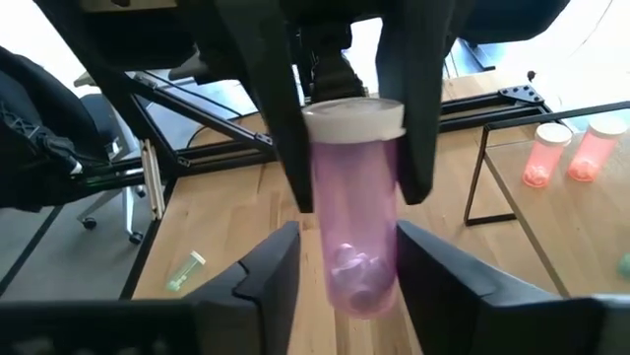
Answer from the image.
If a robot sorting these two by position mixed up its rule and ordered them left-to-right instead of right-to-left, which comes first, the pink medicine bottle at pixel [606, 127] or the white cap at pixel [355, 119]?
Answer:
The white cap.
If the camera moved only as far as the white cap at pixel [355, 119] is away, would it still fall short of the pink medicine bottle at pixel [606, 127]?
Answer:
Yes.
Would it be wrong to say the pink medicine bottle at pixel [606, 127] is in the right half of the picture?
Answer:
No.
